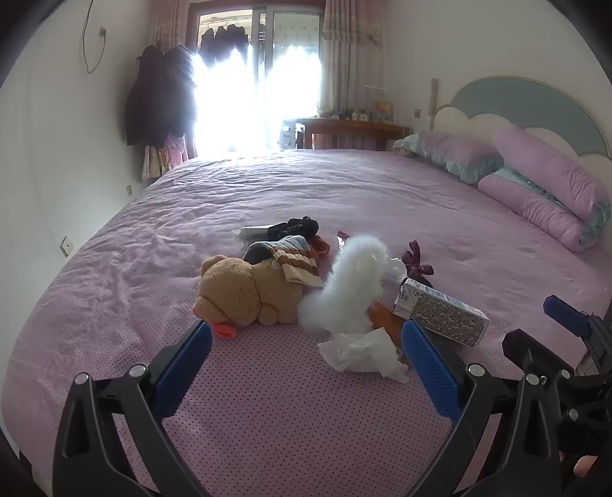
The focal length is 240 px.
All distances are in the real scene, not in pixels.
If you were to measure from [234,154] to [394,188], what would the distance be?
0.989 meters

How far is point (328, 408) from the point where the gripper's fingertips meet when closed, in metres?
0.110

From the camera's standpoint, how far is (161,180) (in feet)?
2.864

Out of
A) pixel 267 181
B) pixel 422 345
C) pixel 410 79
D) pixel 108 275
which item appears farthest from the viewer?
pixel 410 79

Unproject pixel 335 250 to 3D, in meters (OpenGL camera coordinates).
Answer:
(0.046, 0.009, -0.390)

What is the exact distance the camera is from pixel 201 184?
0.733 meters

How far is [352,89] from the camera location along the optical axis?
204.3cm

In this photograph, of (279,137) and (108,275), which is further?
(279,137)

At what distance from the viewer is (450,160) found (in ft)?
3.426

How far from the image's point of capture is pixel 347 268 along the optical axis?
229 mm

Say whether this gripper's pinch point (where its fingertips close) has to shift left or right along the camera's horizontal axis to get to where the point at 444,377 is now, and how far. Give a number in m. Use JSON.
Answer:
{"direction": "right", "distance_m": 0.050}

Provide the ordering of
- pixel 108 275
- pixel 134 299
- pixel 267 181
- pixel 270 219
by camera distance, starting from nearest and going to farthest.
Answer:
pixel 134 299 < pixel 108 275 < pixel 270 219 < pixel 267 181

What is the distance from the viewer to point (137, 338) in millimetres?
217

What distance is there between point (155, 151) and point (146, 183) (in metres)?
0.339

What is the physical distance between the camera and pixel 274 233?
37.2cm

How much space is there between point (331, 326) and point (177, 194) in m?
0.665

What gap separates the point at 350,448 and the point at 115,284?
1.287ft

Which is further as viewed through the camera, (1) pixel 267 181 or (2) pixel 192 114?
(2) pixel 192 114

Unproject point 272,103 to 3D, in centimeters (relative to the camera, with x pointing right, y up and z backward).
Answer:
(-38.5, 165.6, -216.3)

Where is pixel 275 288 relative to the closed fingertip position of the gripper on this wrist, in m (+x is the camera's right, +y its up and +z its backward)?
(-0.034, 0.001, -0.113)

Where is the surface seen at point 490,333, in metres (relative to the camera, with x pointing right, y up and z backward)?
(0.248, -0.106, -0.235)

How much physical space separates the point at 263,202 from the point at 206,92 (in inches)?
98.57

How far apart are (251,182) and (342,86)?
208.2 centimetres

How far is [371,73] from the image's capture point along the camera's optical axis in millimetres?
1965

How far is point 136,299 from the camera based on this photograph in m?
0.267

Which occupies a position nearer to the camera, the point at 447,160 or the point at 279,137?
the point at 447,160

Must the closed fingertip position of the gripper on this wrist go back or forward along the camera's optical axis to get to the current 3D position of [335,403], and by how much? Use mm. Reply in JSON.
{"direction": "forward", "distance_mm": 48}
